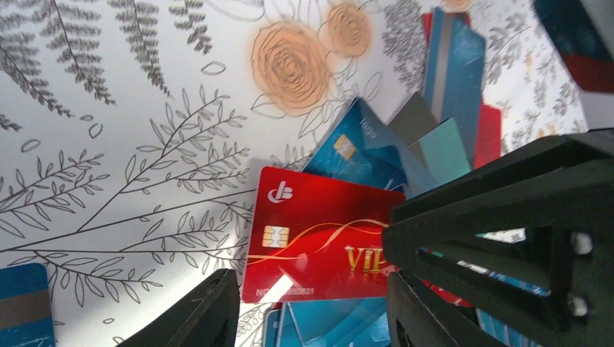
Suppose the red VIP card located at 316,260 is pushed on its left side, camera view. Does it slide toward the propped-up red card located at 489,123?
yes
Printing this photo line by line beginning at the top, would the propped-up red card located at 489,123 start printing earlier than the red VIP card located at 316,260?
yes
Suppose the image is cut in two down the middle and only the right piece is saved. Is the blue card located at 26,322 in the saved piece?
no
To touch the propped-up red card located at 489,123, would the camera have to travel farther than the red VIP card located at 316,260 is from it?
yes
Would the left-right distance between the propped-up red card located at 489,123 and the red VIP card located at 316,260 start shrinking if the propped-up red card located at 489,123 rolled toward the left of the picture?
yes
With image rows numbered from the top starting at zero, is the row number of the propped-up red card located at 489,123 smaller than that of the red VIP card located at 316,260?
yes
